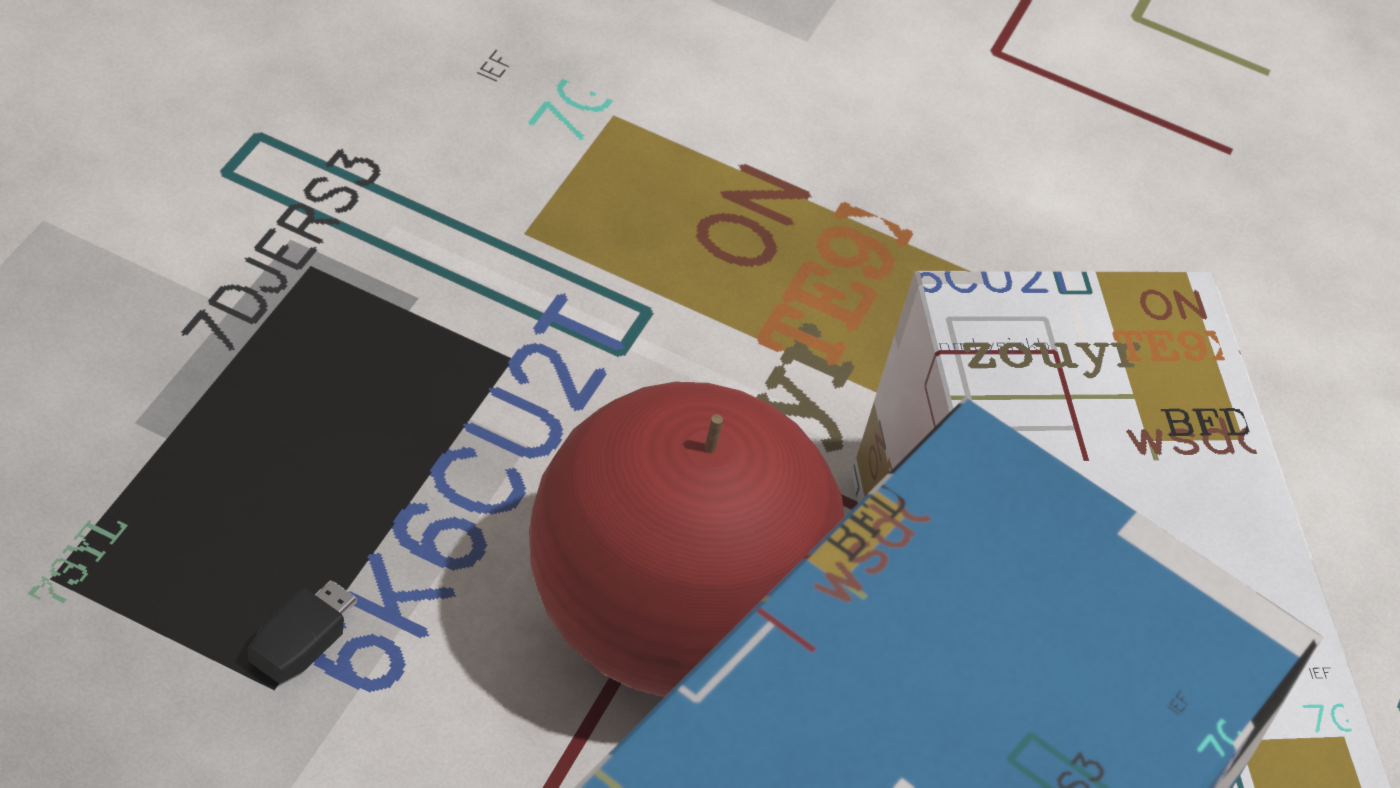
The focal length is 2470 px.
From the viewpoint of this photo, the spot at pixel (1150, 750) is 0.321 metres away.
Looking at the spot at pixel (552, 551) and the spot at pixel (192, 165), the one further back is the spot at pixel (192, 165).
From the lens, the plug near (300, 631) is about 0.552 metres away.
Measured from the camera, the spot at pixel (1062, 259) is 0.673 metres away.
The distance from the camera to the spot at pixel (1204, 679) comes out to 0.329 metres.
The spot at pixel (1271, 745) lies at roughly 0.487 metres from the camera.
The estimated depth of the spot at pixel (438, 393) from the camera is 0.611 metres.
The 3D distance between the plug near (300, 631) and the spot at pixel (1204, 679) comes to 0.272 metres.
